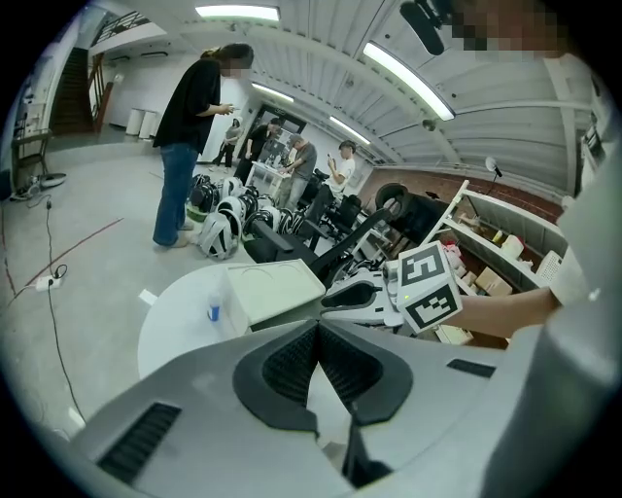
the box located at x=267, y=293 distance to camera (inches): 11.9
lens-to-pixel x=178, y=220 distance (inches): 35.3
